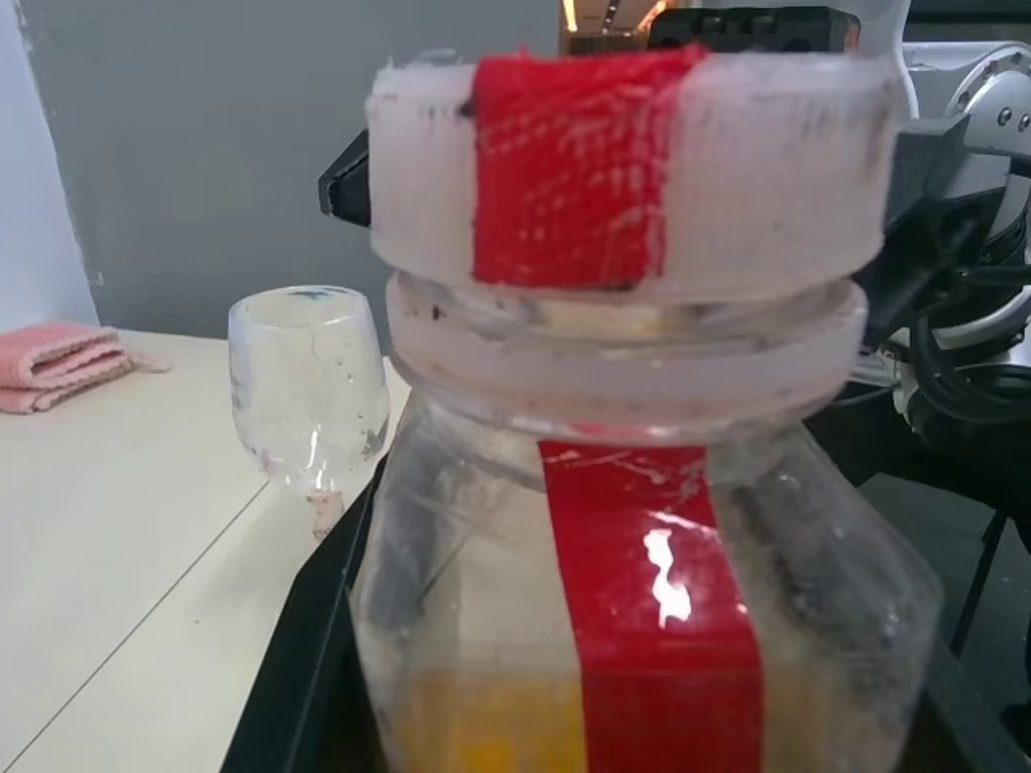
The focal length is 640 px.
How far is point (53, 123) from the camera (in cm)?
70.5
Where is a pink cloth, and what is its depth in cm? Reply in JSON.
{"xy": [52, 361], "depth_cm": 56.3}
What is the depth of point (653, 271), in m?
0.06
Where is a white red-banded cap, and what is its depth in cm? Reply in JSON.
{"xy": [685, 176], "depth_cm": 5.9}
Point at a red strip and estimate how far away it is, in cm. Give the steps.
Position in the image: (571, 129)
Edge pixels: (477, 171), (665, 168)
Span in pixels = √((665 − 477)² + (171 − 168)²) = 188 px
Real span ≈ 1.8 cm
Depth = focal length × real span / span in pixels = 640 × 1.8 / 188 = 6.1 cm
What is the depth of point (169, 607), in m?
0.34
